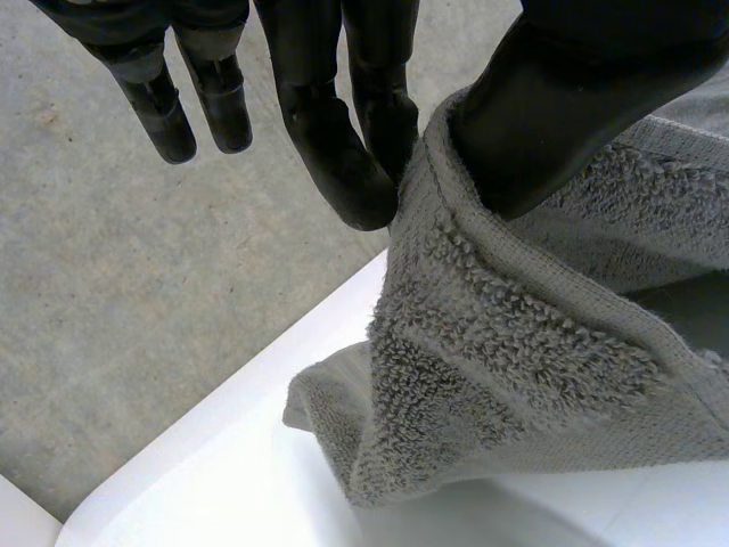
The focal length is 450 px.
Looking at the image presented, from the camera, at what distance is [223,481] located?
15.69 inches

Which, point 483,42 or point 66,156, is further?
point 483,42

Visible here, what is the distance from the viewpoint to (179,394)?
637 mm

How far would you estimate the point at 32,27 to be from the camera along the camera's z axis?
1.760ft

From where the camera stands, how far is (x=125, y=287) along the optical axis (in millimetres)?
600

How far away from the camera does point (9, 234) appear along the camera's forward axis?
54.5 cm

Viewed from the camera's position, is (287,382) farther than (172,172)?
No

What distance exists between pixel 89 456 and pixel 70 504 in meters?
0.065

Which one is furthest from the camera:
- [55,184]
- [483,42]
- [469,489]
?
[483,42]

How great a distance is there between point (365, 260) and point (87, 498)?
513mm

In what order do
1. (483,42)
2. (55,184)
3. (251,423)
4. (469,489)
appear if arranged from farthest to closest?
(483,42) > (55,184) > (251,423) > (469,489)

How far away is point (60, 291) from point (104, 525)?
0.949 ft

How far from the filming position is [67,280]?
573 millimetres

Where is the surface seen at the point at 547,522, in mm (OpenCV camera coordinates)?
(83, 113, 204)

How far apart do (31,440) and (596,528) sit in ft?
2.173

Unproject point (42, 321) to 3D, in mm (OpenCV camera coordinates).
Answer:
(-413, 57, 567)

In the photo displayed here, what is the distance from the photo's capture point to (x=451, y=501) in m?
0.241

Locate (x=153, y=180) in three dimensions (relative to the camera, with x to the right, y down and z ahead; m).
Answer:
(-0.287, -0.131, 0.601)

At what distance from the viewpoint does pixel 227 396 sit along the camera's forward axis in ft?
1.949

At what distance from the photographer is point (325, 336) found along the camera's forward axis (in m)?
0.559

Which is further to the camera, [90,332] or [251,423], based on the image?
[90,332]

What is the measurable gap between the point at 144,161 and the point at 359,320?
361mm
